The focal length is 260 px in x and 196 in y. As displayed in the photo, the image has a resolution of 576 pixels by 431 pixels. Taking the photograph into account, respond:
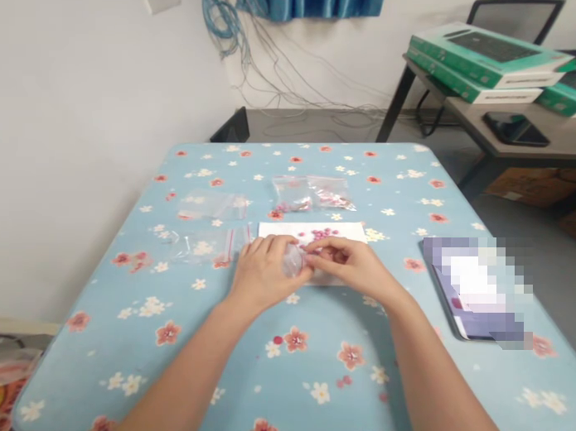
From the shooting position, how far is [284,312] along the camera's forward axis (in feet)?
1.200

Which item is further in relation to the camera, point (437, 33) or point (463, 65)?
point (437, 33)

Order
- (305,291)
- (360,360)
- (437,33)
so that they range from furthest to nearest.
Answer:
(437,33), (305,291), (360,360)

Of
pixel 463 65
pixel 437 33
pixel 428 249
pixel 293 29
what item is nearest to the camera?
pixel 428 249

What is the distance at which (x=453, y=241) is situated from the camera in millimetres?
432

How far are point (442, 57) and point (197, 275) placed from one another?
0.994 meters

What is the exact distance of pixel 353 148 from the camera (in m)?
0.595

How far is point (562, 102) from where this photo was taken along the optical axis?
574 mm

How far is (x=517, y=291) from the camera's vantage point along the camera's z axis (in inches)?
14.68

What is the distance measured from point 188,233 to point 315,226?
208 mm

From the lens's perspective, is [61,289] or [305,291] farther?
[61,289]

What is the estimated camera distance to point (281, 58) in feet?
5.270

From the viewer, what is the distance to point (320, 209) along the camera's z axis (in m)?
0.466

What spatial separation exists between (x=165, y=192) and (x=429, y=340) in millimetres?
480

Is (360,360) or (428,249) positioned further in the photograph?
(428,249)

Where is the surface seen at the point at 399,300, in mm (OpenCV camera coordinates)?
(116, 116, 306)

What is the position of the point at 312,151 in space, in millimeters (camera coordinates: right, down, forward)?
(56, -196, 585)

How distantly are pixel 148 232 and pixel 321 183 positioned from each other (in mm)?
327

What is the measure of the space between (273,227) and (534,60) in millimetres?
780

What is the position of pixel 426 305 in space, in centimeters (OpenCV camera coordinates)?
(17.4, 14.8, 37.3)

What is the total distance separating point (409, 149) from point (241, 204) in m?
0.411

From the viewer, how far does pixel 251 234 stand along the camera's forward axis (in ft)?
1.424

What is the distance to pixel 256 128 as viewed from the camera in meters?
1.772
